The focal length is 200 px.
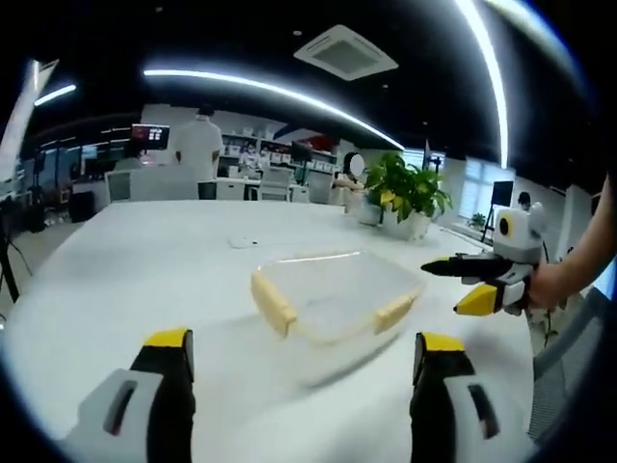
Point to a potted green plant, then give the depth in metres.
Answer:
(405,193), 0.653 metres

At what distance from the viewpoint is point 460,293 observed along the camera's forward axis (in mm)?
335

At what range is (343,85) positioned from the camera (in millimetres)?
2712

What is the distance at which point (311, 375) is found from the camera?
152 millimetres

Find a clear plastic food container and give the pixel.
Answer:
(337,293)

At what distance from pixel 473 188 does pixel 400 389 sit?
590.8cm

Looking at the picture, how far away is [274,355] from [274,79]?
13.191 ft

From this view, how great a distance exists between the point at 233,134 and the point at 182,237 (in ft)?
17.24

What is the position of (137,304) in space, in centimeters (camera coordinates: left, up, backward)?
(20.5, -7.9, -17.9)

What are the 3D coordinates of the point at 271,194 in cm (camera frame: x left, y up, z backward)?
(48.6, 67.6, -294.0)

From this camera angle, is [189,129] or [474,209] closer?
[189,129]

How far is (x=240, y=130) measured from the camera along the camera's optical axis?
15.607ft

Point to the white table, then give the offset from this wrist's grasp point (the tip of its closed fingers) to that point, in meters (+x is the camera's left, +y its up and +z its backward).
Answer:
(144, 260), offset (0.277, 0.014, -0.149)

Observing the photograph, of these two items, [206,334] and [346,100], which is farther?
[346,100]

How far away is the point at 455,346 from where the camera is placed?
0.220 feet

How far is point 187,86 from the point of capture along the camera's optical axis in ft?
9.86

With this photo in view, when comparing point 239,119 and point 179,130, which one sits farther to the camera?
point 239,119

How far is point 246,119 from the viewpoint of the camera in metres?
4.76

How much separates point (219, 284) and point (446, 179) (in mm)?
6089

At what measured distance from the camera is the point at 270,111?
4.79m
